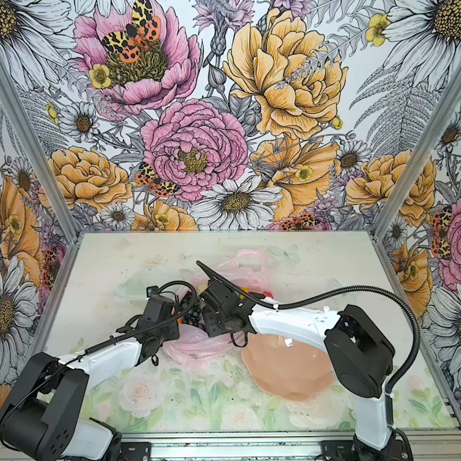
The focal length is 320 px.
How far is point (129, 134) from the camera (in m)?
0.973
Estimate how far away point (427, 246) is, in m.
1.003
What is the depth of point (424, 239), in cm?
101.5
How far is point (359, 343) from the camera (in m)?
0.553
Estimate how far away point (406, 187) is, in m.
1.102
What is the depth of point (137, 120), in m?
0.940
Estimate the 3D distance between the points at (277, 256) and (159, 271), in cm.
43.1
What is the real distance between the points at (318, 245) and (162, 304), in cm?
73.3
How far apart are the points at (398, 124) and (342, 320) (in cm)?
73.4
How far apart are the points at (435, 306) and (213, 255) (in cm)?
72.3
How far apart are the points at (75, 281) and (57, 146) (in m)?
0.445
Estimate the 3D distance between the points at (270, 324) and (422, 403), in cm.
54.1
